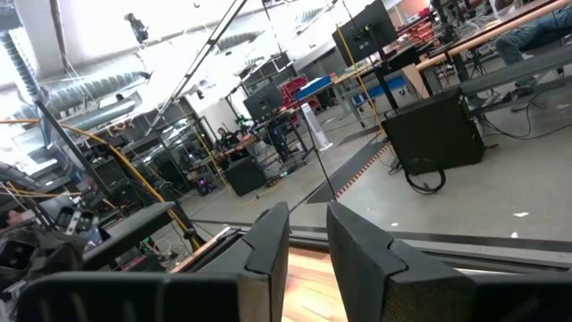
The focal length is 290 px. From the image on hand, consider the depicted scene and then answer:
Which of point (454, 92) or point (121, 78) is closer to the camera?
point (454, 92)

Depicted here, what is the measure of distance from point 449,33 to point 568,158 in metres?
1.212

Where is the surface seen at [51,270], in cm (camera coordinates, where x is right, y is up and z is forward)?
(-35.5, -16.5, 43.8)

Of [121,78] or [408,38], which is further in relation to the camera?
[121,78]

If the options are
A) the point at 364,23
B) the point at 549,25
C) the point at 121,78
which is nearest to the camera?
the point at 549,25

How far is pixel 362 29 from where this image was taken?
2606 millimetres

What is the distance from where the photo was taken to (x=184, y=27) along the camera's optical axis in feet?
15.468

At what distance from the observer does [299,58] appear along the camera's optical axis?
5.254 meters

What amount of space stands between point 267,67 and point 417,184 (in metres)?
3.885

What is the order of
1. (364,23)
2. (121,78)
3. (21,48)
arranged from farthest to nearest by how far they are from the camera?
1. (121,78)
2. (21,48)
3. (364,23)

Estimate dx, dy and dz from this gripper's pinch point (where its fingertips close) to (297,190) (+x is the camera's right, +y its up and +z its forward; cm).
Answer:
(16.1, -35.1, 367.2)

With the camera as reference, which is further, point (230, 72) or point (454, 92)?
point (230, 72)

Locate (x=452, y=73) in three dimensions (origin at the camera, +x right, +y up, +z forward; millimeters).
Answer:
(1589, 834, 2706)

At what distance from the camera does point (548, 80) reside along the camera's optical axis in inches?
89.90

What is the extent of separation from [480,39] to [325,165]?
250.7 cm

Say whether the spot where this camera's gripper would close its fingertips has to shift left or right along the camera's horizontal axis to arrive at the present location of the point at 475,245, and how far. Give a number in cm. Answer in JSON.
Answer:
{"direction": "right", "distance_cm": 96.2}

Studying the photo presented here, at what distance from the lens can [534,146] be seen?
1.952 m

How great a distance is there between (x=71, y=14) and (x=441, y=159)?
4.049 metres

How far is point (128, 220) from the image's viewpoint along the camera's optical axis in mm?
1314

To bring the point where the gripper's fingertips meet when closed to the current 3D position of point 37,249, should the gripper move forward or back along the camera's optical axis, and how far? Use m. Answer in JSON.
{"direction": "forward", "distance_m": 0.364}

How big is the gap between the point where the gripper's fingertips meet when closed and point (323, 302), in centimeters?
35.0

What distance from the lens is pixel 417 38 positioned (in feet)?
8.474

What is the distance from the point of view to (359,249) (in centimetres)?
7.4

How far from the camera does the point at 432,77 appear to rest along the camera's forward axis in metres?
2.482

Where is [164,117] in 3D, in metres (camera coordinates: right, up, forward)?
(-2.170, 0.818, 5.272)

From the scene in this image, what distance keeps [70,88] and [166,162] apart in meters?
1.884
